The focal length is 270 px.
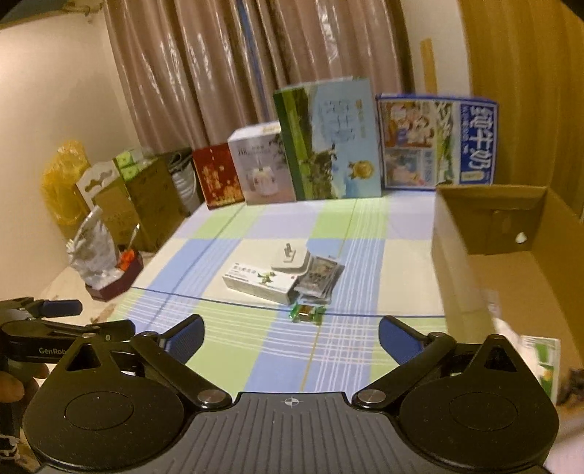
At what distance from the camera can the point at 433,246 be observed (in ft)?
1.290

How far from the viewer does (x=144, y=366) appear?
0.231ft

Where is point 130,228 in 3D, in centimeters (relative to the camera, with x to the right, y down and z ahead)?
(-75.5, -11.4, 113.0)

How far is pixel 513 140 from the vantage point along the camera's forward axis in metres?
0.493

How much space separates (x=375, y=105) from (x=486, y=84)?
12.53 inches

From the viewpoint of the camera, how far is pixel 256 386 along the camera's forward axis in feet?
0.995

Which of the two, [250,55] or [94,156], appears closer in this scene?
[250,55]

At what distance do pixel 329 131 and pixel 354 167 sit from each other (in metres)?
0.096

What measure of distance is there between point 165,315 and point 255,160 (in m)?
0.390

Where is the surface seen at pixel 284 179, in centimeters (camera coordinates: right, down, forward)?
(-1.5, -16.9, 62.0)

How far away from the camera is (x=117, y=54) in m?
1.233

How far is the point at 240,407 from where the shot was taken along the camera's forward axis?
5.4 cm

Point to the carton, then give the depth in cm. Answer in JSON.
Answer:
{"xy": [511, 291], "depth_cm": 31.0}

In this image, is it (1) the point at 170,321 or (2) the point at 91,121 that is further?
(2) the point at 91,121

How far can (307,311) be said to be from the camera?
37.8 centimetres

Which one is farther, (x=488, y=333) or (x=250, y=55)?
(x=250, y=55)

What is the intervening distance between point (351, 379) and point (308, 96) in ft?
1.635

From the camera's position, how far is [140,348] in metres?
0.074
